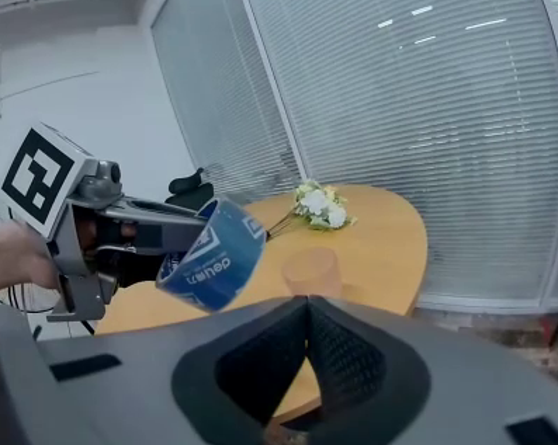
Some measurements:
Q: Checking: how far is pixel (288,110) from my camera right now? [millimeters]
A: I'd estimate 910 mm.
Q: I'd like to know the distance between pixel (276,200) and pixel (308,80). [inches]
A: 21.9 in or so.
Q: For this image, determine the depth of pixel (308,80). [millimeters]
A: 773 mm.
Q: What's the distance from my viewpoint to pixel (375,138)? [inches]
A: The depth is 28.5 in.
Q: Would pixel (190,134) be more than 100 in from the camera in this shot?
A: No
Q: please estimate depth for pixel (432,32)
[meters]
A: Looks like 0.404 m.
